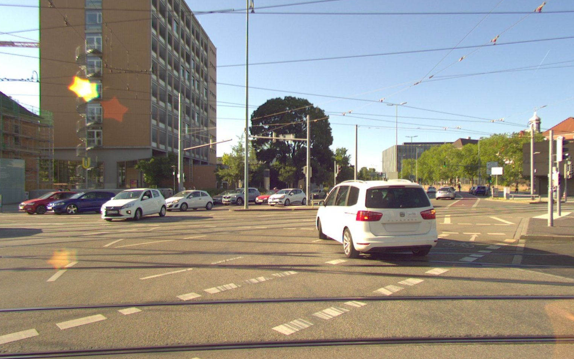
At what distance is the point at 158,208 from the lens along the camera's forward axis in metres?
19.3

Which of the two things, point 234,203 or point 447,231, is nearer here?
point 447,231

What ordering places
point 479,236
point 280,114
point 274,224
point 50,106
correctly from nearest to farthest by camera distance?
point 479,236, point 274,224, point 50,106, point 280,114

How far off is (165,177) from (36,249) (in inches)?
1914

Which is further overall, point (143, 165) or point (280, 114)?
point (280, 114)

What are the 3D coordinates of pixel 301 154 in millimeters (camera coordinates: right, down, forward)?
(2656, -4456, 70008)

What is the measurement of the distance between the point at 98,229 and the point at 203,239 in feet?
17.9

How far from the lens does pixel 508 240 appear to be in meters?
10.8

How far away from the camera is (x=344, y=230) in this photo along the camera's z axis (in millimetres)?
8464

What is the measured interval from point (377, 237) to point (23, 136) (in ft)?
181

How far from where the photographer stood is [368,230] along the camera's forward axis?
23.8 feet

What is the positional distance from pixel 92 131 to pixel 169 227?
52.0 meters

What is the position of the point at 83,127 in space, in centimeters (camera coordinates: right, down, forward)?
(-3214, -794, 5908)

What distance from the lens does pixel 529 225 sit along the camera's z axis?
1490 cm

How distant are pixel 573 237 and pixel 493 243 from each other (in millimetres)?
2456

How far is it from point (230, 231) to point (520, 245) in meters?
8.93

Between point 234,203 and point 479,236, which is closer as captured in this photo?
point 479,236

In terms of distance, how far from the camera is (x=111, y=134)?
193 ft

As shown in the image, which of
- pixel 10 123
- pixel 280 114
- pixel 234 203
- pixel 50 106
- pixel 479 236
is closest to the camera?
pixel 479 236

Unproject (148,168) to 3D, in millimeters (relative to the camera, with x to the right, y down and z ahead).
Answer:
(-21057, -1579, 56615)

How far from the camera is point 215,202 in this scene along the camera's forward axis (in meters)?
28.4

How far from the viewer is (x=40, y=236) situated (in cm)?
1242

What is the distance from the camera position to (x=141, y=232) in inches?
528
